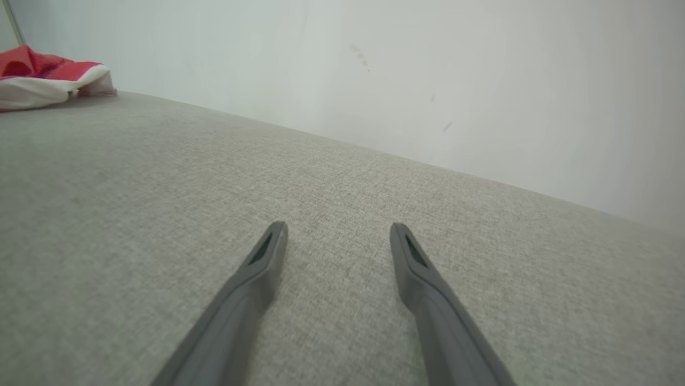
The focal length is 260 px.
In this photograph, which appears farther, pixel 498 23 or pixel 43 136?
pixel 498 23

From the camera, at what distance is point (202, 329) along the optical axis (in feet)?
0.206

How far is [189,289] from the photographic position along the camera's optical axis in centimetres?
9.2

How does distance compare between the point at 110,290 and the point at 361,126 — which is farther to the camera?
the point at 361,126

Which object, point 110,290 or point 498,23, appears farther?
point 498,23

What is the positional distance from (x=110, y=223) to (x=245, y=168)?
8.6 centimetres

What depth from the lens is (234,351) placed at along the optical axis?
62 mm

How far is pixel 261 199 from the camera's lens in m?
0.153

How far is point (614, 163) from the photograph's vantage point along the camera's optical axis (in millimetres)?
319

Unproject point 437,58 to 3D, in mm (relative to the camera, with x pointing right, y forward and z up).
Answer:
(132, 353, 181)

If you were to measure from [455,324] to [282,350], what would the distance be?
4.9cm

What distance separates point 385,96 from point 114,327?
1.321 ft

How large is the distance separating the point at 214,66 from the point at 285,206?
1.640 feet

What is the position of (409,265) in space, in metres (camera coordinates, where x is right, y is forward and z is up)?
(0.022, 0.085, -0.023)

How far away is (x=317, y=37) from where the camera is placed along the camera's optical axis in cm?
40.7

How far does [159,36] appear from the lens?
54.9 centimetres

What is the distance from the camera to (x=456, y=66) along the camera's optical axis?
1.140 feet

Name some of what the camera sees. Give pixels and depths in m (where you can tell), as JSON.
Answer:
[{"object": "pale wall", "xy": [427, 81], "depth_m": 0.371}, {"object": "garment", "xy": [43, 81]}]
